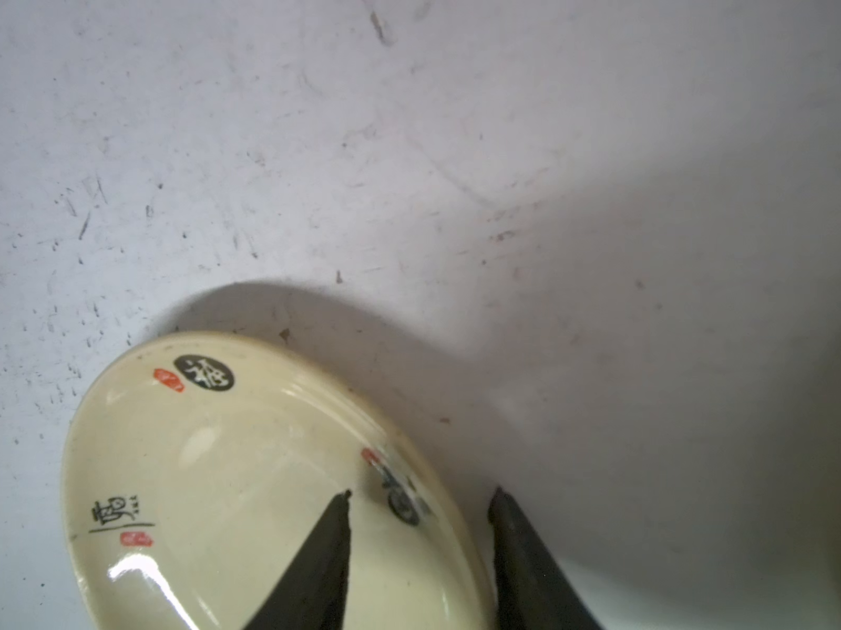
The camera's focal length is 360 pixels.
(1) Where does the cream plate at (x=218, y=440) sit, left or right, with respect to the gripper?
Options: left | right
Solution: left
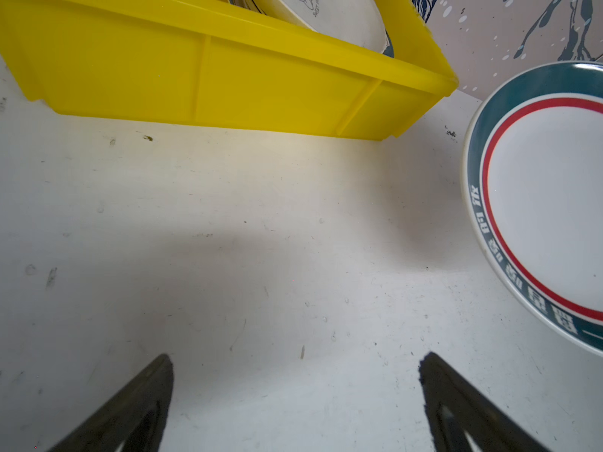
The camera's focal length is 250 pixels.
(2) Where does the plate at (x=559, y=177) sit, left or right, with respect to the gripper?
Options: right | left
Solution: right
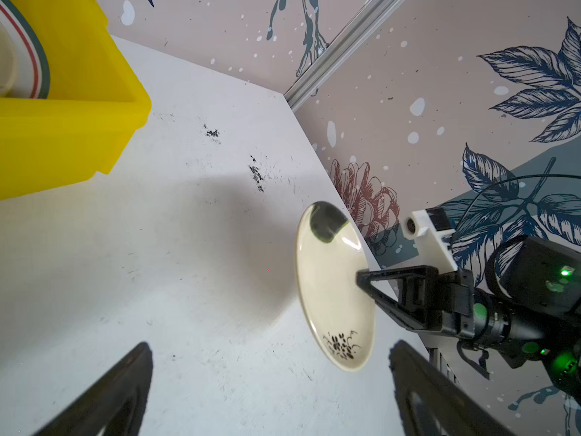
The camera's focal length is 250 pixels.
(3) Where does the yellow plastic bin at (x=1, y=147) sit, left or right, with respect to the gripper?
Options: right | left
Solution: left
